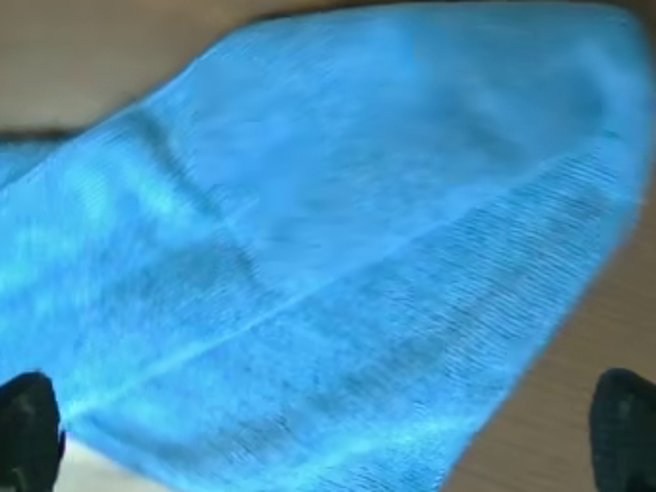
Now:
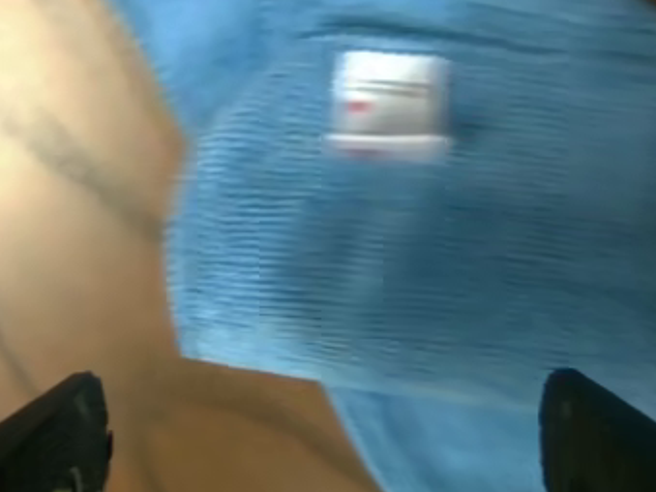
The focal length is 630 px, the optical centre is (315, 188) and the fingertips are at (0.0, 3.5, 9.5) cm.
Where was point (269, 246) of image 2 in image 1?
out of view
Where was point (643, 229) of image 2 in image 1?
[82, 259]
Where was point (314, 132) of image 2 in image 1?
out of view
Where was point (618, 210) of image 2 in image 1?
[70, 252]
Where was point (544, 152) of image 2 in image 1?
[18, 248]
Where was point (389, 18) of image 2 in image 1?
out of view
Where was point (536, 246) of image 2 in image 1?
[53, 296]
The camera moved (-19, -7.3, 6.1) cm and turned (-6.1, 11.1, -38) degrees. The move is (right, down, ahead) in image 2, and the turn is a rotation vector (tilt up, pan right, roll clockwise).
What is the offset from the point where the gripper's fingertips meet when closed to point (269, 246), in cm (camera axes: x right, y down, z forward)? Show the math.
In image 1: out of view, so can't triangulate
Depth by eye ≈ 14.1 cm
Right of the camera = (x - centre x) * depth / focal length = (269 - 315) * 14.1 / 630 = -1.0 cm
Down from the camera = (y - centre y) * depth / focal length = (246 - 188) * 14.1 / 630 = 1.3 cm
From the fingertips = (right, down, depth) - fingertips = (-1.0, 1.3, 14.1) - (0.0, 3.5, 9.5) = (-1.0, -2.2, 4.6) cm
Between the fingers? no
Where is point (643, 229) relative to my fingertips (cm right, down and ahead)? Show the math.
In image 1: (82, 259)
Lens distortion: small
With the camera's turn undone = (82, 259) rotated by (6.1, -11.1, 38) degrees = (-34, -17)
Parallax in x = -34 - 643 = -677 px
Pixels from centre = -34 - 315 = -349 px
Depth = (focal length * move right - pixels from centre * move ahead) / parallax = (630 * (-19) - (-349) * 6.1) / (-677) = (-11970 - (-2128.9)) / (-677) = -9841.1 / (-677) = 14.5 cm
Right of the camera = (x - centre x) * depth / focal length = (643 - 315) * 14.5 / 630 = 7.5 cm
Down from the camera = (y - centre y) * depth / focal length = (229 - 188) * 14.5 / 630 = 0.9 cm
From the fingertips = (right, down, depth) - fingertips = (7.5, 0.9, 14.5) - (0.0, 3.5, 9.5) = (7.5, -2.6, 5.0) cm
Between the fingers? no
